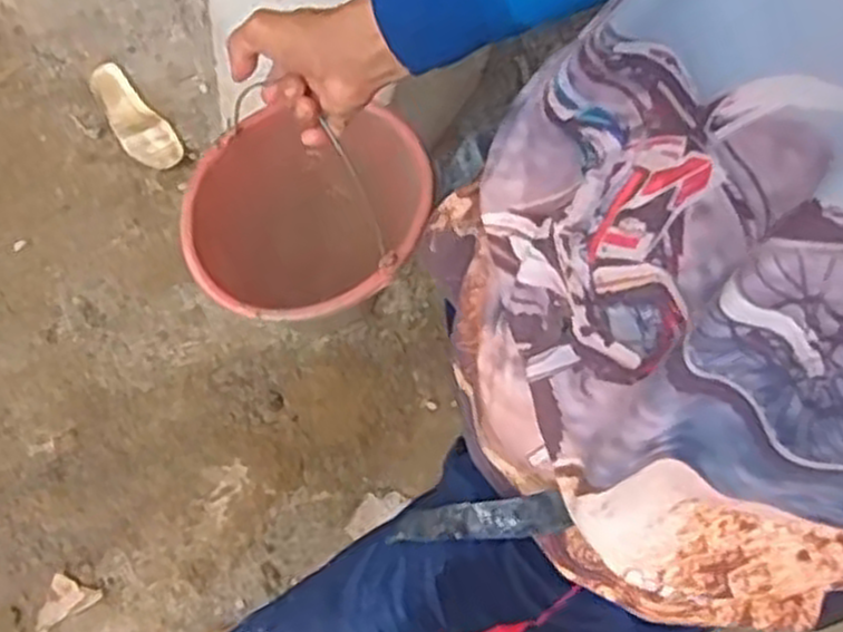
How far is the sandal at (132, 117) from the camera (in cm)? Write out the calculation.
Opposite edges: (92, 71), (177, 167)
Physical size: about 21.8 cm
Size in the image = sqrt((177 - 92)^2 + (167 - 71)^2) = 128 px
Focal length: about 890 px
Distance = focal length * physical size / size in the image = 890 * 21.8 / 128 = 151.6 cm
